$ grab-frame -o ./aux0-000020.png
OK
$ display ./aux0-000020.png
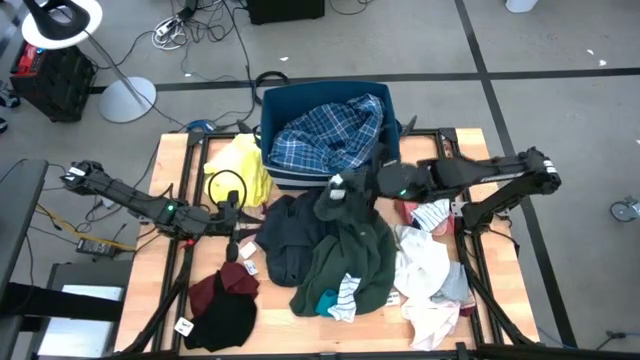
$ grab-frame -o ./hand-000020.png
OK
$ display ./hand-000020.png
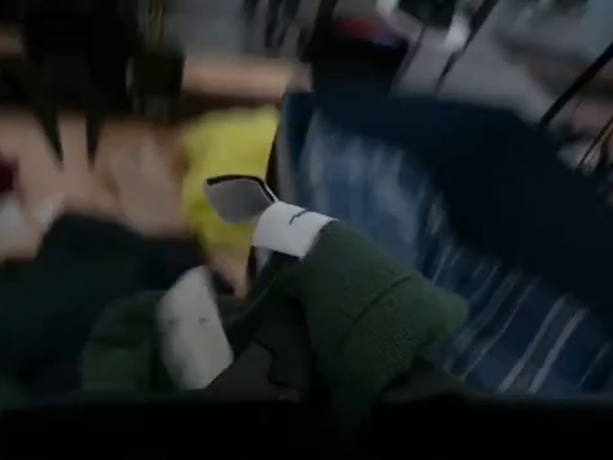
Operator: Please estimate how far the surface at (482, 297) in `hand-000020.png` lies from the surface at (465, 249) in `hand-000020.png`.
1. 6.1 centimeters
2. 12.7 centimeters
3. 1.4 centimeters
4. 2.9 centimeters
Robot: 1
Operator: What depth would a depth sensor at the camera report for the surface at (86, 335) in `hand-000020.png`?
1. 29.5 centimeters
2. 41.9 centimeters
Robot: 1
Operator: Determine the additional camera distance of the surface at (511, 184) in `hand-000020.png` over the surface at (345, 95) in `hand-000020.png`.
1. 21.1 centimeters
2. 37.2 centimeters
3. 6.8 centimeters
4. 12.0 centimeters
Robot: 3
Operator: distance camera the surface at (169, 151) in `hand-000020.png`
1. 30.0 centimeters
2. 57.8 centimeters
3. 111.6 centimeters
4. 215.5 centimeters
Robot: 2
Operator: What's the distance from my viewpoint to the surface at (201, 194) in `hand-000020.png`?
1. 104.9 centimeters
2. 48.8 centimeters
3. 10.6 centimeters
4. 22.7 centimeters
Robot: 2
